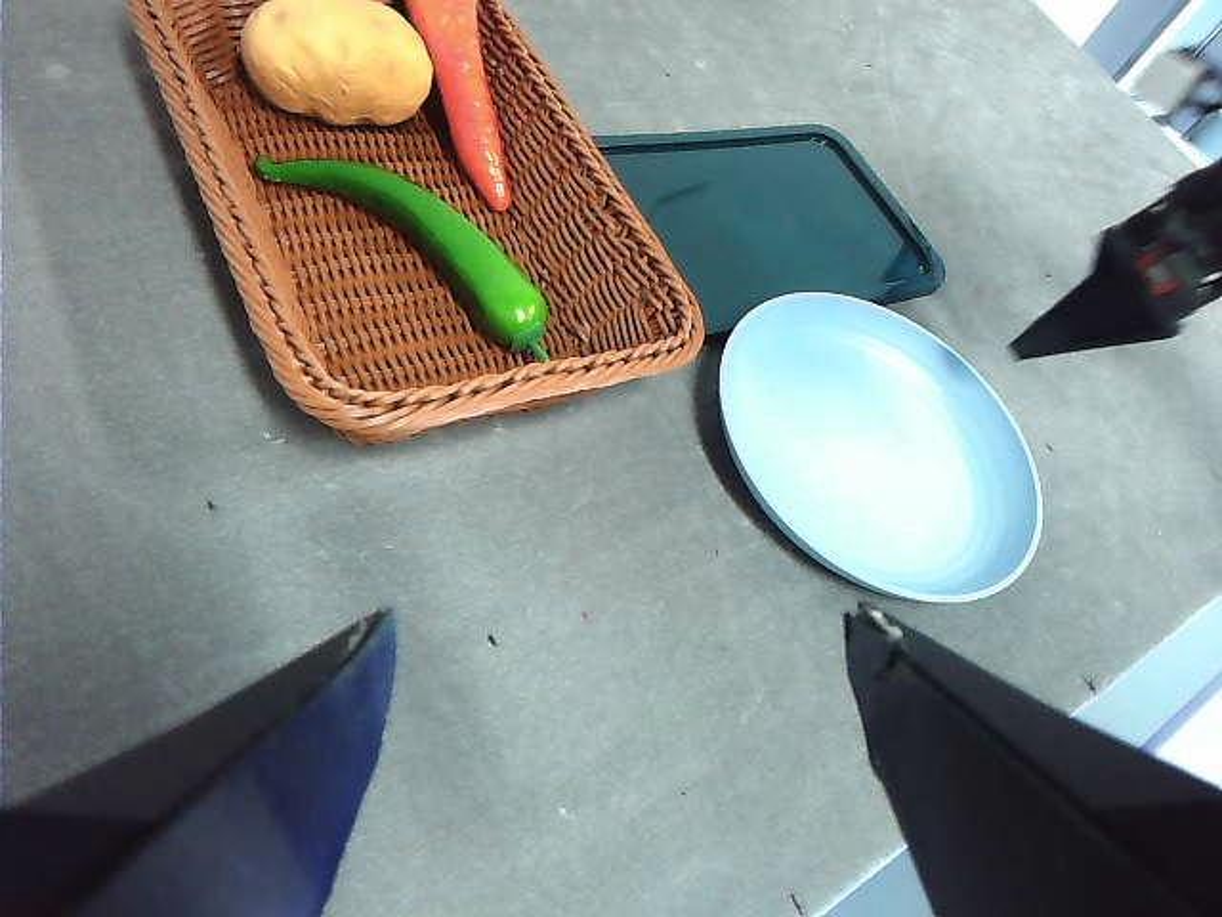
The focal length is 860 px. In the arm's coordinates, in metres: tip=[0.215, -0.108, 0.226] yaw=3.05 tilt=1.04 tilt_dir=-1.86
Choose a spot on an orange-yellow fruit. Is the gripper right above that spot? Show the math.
Orange-yellow fruit: at (337, 60)
Where the gripper would land: (428, 905)
Gap right in the picture ≈ -0.100 m
Gap up in the picture ≈ 0.356 m
Picture right, in the arm's axes = (cos(yaw), sin(yaw)) = (cos(3.05), sin(3.05)) = (-0.996, 0.091)
Picture up, in the arm's axes = (-sin(yaw), cos(yaw)) = (-0.091, -0.996)
Move = gap right × picture right + gap up × picture up = -0.100 × (-0.996, 0.091) + 0.356 × (-0.091, -0.996) = (0.067, -0.364) m
Target = tip + move = (0.215, -0.108) + (0.067, -0.364) = (0.282, -0.472) m
Length of the move = √(0.067² + (-0.364)²) = 0.370 m
Lined up (within 0.02 m)? 0.370 ≥ 0.02, so no
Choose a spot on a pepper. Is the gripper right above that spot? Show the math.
Pepper: at (411, 230)
Where the gripper would land: (428, 905)
Gap right in the picture ≈ -0.051 m
Gap up in the picture ≈ 0.289 m
Picture right, in the arm's axes = (cos(yaw), sin(yaw)) = (cos(3.05), sin(3.05)) = (-0.996, 0.091)
Picture up, in the arm's axes = (-sin(yaw), cos(yaw)) = (-0.091, -0.996)
Move = gap right × picture right + gap up × picture up = -0.051 × (-0.996, 0.091) + 0.289 × (-0.091, -0.996) = (0.024, -0.292) m
Target = tip + move = (0.215, -0.108) + (0.024, -0.292) = (0.239, -0.400) m
Length of the move = √(0.024² + (-0.292)²) = 0.293 m
Lined up (within 0.02 m)? 0.293 ≥ 0.02, so no
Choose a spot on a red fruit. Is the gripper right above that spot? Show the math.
Red fruit: at (468, 98)
Where the gripper would land: (428, 905)
Gap right in the picture ≈ -0.035 m (measured in the arm's xy plane; from this camera angle, the point appears right of the landing spot)
Gap up in the picture ≈ 0.375 m
Picture right, in the arm's axes = (cos(yaw), sin(yaw)) = (cos(3.05), sin(3.05)) = (-0.996, 0.091)
Picture up, in the arm's axes = (-sin(yaw), cos(yaw)) = (-0.091, -0.996)
Move = gap right × picture right + gap up × picture up = -0.035 × (-0.996, 0.091) + 0.375 × (-0.091, -0.996) = (0.001, -0.377) m
Target = tip + move = (0.215, -0.108) + (0.001, -0.377) = (0.216, -0.485) m
Length of the move = √(0.001² + (-0.377)²) = 0.377 m
Lined up (within 0.02 m)? 0.377 ≥ 0.02, so no
